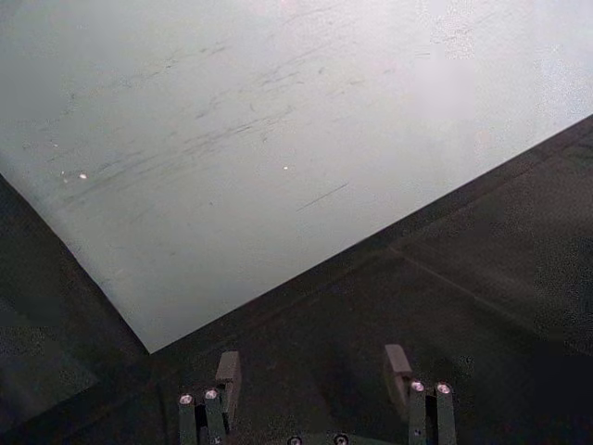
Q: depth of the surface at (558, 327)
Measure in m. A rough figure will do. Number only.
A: 0.27
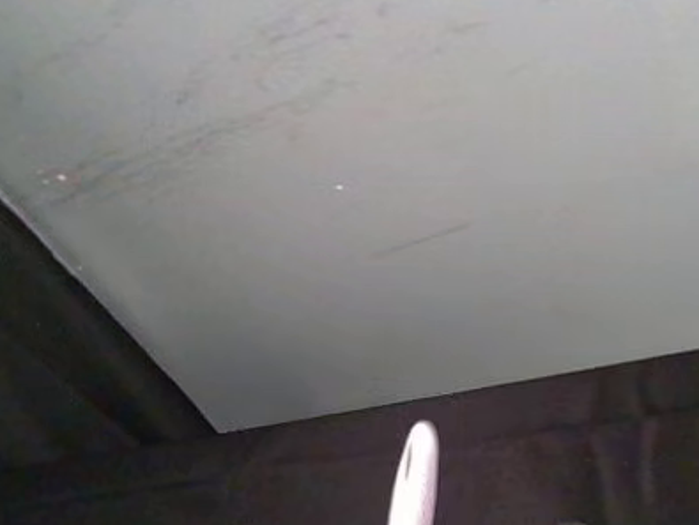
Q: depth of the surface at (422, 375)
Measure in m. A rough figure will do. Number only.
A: 0.86
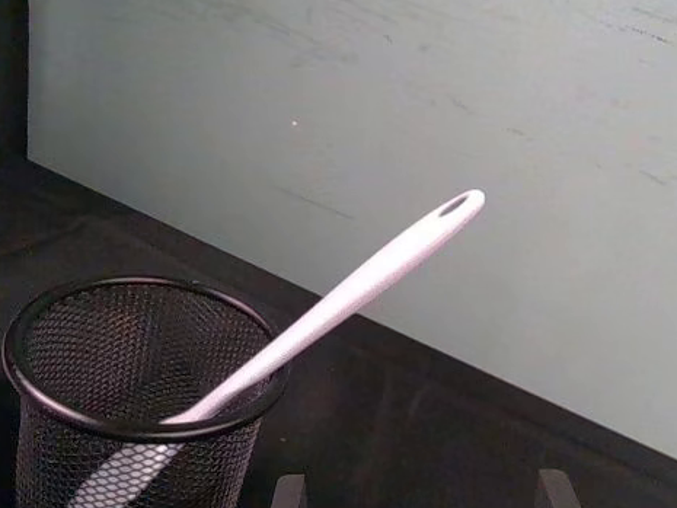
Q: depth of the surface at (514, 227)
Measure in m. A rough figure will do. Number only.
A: 0.67
